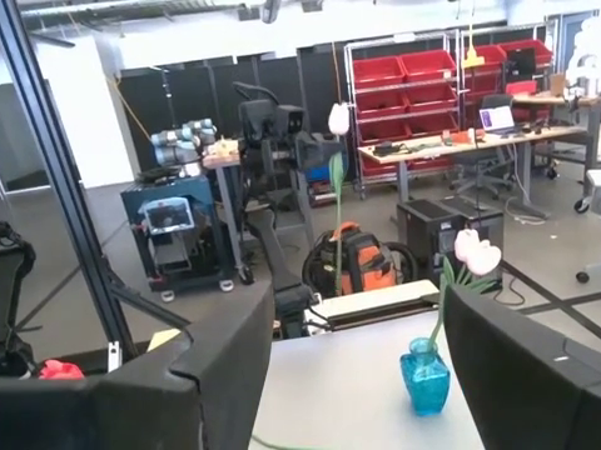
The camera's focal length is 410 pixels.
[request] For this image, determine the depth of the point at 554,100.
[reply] 337.0 cm
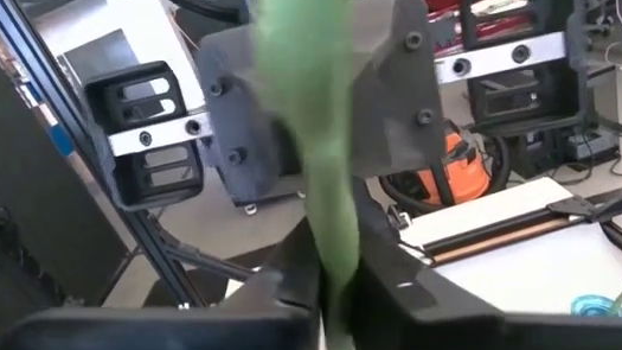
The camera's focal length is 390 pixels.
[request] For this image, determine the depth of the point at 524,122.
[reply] 15.3 cm
